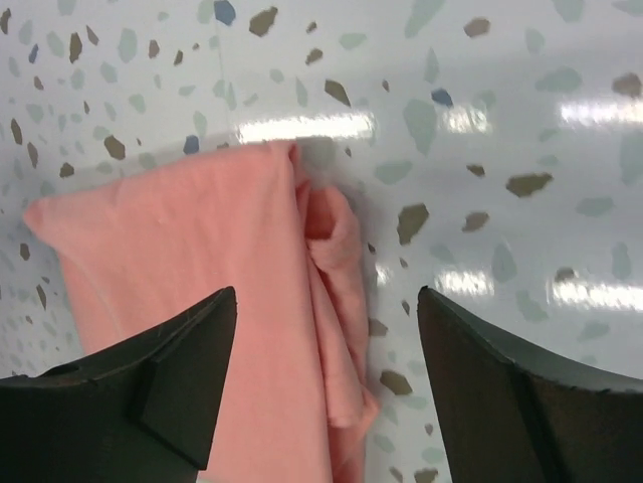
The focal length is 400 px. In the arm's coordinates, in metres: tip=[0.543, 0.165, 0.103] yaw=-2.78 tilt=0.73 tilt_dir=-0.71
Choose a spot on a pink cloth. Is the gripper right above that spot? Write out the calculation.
Pink cloth: pixel (146, 244)
Going straight down, the gripper lands at: (384, 246)
Error right in the picture ≈ -0.134 m
Error up in the picture ≈ -0.002 m
Picture right, in the arm's axes = (cos(yaw), sin(yaw)) = (cos(-2.78), sin(-2.78)) = (-0.935, -0.354)
Picture up, in the arm's axes = (-sin(yaw), cos(yaw)) = (0.354, -0.935)
Move = error right × picture right + error up × picture up = -0.134 × (-0.935, -0.354) + (-0.002) × (0.354, -0.935) = (0.125, 0.049) m
Target = tip + move = (0.543, 0.165) + (0.125, 0.049) = (0.668, 0.214) m
Length of the move = √(0.125² + 0.049²) = 0.134 m
Lined up (within 0.02 m)? 0.134 ≥ 0.02, so no
